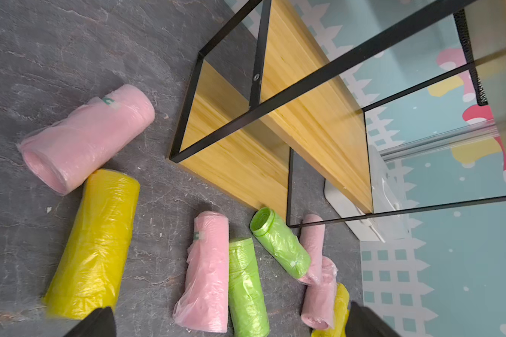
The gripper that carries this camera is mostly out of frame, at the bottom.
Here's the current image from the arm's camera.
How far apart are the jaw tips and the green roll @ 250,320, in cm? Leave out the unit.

28.8

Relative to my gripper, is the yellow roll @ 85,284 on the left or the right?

left

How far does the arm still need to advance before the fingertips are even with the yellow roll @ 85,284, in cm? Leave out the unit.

9.8

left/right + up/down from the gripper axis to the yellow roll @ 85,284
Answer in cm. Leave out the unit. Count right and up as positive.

-12.6, -8.8

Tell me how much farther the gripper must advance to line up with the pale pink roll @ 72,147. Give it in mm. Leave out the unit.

162

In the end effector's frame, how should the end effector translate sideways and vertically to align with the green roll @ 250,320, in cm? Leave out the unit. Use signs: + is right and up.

3.3, -23.2

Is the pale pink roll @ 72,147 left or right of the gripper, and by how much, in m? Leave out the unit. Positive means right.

-0.145

